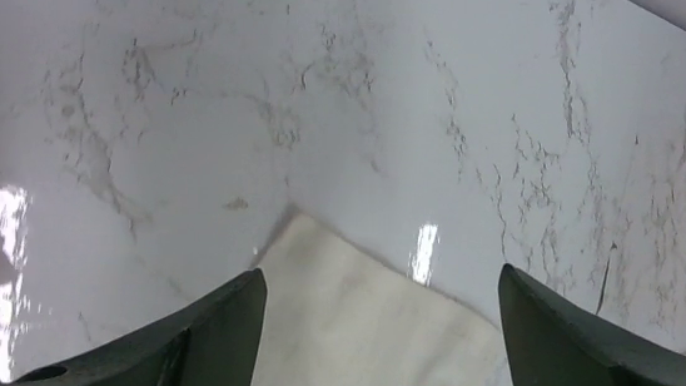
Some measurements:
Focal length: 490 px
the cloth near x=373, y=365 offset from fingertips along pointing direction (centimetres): 3.8
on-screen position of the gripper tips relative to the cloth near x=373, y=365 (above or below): above
